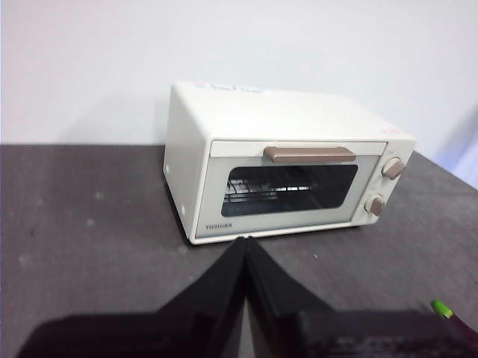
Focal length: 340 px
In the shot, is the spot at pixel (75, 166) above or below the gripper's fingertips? above
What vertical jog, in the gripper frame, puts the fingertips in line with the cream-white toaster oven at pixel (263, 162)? 2.7 in down
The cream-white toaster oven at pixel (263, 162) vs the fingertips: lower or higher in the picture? higher
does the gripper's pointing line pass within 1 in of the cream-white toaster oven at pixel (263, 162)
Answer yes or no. no
